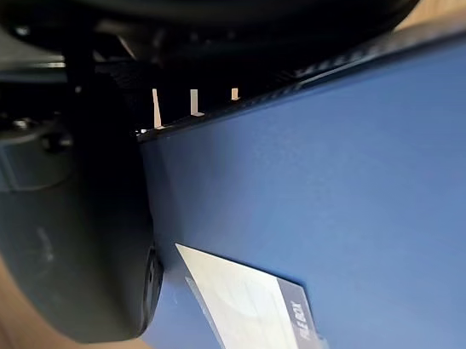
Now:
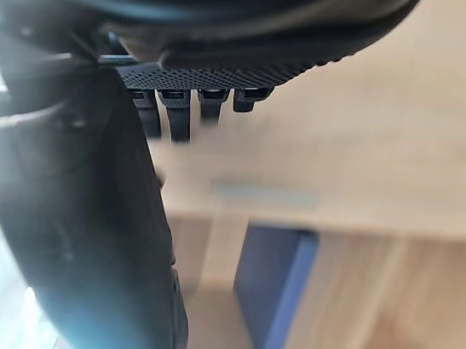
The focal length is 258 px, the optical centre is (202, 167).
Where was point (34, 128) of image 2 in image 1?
moved
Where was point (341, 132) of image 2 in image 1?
out of view
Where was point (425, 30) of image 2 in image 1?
out of view
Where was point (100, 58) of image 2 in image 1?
on the gripper
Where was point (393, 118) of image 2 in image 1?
out of view
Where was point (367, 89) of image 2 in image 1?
out of view
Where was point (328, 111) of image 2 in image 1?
out of view
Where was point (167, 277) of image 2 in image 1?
on the gripper
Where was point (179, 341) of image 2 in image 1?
on the gripper
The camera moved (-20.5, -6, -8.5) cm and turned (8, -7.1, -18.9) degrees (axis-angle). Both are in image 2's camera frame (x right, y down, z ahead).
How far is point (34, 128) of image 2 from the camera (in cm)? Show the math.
Same point in image 1: it moved, so can't triangulate
Depth by eye ~ 4.1 cm
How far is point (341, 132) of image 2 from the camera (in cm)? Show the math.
Same point in image 1: out of view, so can't triangulate
Depth by eye ~ 21.1 cm
